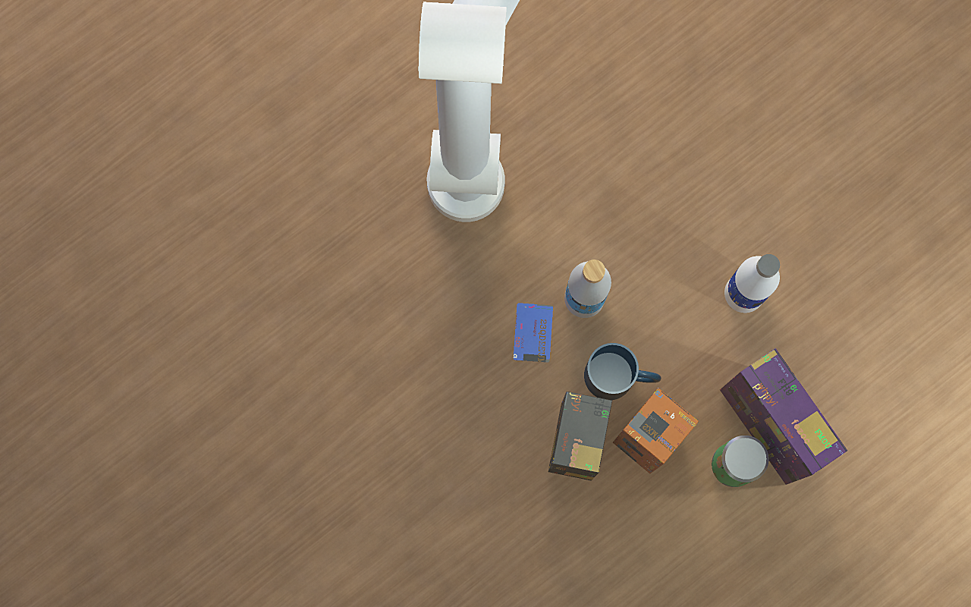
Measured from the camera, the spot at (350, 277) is 2.68 meters away.
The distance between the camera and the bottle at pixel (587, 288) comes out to 2.50 meters.
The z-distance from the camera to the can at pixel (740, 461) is 2.52 meters.
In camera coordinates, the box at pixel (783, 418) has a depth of 2.43 meters.
